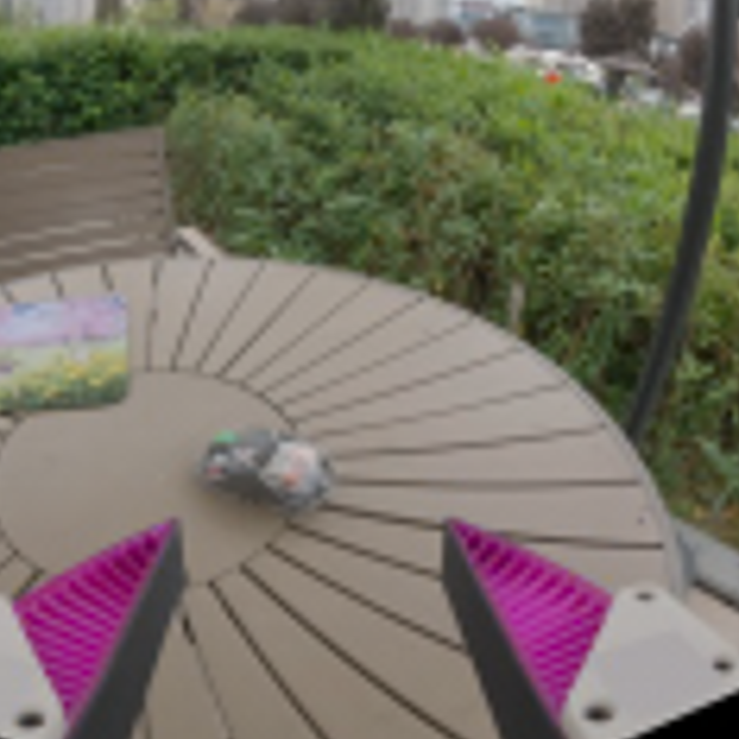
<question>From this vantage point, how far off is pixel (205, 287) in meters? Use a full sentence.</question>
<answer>Along the camera's viewing axis, pixel (205, 287) is 0.667 meters out.</answer>
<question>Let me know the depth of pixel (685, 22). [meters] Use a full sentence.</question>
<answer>The camera sees pixel (685, 22) at a depth of 4.502 meters.</answer>
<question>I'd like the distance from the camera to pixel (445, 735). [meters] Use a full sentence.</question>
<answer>The scene depth at pixel (445, 735) is 0.258 meters.</answer>
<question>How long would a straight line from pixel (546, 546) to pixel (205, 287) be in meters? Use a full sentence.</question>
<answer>From pixel (546, 546) to pixel (205, 287) it is 0.501 meters.</answer>
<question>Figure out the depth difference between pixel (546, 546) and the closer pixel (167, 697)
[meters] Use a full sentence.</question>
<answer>Taking pixel (167, 697) as the reference, pixel (546, 546) is farther away by 0.126 meters.</answer>
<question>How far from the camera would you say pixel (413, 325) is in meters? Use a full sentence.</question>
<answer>The camera sees pixel (413, 325) at a depth of 0.634 meters.</answer>
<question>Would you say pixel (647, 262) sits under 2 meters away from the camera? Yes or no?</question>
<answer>yes</answer>
